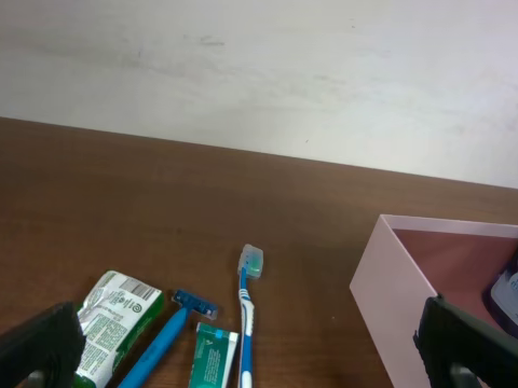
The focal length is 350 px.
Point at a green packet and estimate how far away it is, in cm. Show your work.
Location: (215, 348)
Edges: (195, 355), (232, 360)
Span in the image = sqrt((232 - 195)^2 + (360 - 355)^2) = 37 px
Actual span ≈ 2.8 cm
Depth = focal length * actual span / span in the image = 350 * 2.8 / 37 = 26.5 cm
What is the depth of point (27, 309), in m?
0.28
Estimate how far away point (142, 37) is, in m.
0.53
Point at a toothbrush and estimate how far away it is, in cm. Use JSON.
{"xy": [250, 257], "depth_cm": 36.0}
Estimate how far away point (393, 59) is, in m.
0.56
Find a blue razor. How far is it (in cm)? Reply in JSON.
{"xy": [193, 303], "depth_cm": 30.0}
